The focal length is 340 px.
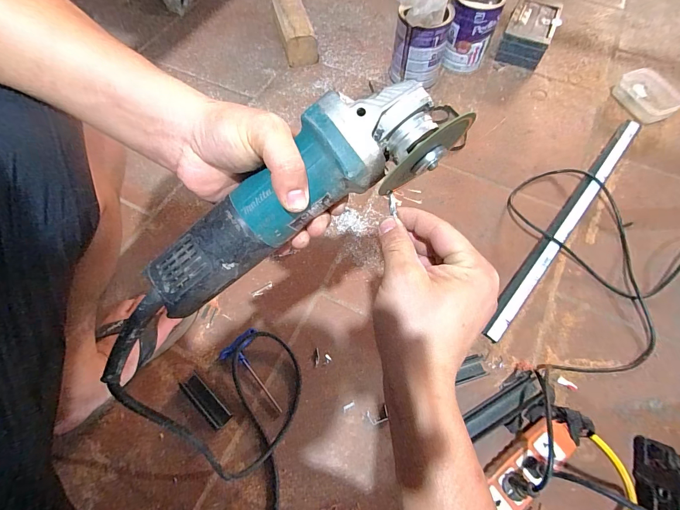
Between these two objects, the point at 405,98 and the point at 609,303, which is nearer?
the point at 405,98

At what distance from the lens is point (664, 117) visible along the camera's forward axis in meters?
0.83

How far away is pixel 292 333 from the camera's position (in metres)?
0.62

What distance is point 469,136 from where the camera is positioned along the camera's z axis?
80.8cm

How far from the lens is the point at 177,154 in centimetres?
26.1

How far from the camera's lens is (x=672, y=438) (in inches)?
21.41

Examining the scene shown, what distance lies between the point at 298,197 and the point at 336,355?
0.42 metres

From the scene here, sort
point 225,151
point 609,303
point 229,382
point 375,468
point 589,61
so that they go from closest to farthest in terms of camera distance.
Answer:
1. point 225,151
2. point 375,468
3. point 229,382
4. point 609,303
5. point 589,61

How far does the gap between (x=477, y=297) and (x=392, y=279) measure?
58mm

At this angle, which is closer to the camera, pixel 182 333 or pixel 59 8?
pixel 59 8

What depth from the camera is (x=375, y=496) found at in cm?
51.4

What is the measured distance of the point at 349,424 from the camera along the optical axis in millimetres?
557

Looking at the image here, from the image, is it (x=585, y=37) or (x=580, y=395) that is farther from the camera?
(x=585, y=37)

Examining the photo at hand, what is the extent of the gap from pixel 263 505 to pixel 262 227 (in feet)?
1.54

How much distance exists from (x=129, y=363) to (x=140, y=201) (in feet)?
1.22

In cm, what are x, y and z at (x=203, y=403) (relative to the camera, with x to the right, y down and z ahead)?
(-22.9, 24.8, 57.4)

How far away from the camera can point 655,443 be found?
52.6 cm

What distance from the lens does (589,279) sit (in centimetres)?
66.7

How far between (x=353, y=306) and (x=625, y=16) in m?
1.20

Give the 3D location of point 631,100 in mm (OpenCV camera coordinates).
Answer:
(735, -388, 865)

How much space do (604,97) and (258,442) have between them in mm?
1121

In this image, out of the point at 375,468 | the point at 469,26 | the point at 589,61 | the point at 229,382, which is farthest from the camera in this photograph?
the point at 589,61

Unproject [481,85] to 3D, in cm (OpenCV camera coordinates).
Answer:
(36.8, -44.2, 89.3)
